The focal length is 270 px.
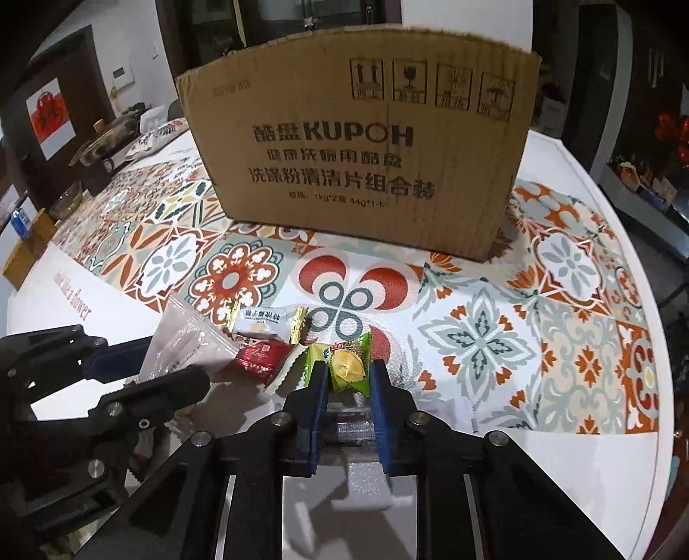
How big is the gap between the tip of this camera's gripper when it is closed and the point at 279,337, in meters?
0.049

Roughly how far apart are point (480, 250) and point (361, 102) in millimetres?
127

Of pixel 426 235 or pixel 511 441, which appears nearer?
pixel 511 441

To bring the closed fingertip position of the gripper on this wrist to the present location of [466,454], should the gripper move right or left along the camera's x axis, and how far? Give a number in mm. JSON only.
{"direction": "right", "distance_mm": 33}

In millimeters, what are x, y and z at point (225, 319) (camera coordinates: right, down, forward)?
(-87, 16, 173)

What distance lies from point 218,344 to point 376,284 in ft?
0.360

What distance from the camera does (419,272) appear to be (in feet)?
0.602

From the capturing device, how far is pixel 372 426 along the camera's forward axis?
0.371ft

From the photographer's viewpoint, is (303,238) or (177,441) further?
(303,238)

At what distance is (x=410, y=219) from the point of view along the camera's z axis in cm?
17.2

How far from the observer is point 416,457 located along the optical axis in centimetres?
6.5

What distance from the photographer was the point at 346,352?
0.120 meters

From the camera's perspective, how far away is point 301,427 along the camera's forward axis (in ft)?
0.247

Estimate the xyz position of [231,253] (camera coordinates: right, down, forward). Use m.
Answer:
(-0.102, -0.038, 0.213)

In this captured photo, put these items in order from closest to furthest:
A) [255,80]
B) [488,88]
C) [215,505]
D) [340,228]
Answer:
[215,505], [488,88], [255,80], [340,228]

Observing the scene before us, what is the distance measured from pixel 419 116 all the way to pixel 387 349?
0.430 ft

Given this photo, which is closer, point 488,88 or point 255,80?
point 488,88

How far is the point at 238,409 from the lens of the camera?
13.6 cm

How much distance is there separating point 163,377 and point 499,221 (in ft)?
0.665

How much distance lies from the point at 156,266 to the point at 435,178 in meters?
0.263

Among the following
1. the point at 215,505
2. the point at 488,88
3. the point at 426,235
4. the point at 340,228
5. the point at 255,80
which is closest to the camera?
the point at 215,505

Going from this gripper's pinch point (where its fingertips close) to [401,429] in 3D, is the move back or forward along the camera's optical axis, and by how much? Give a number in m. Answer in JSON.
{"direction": "back", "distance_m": 0.054}

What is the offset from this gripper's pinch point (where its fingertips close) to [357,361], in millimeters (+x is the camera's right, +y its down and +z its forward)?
(3, -8, -12)

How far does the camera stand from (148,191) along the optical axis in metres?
0.343

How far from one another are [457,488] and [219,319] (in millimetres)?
176

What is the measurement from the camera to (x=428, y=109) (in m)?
0.105

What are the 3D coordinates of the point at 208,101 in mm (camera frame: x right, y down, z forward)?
(-96, -134, 126)
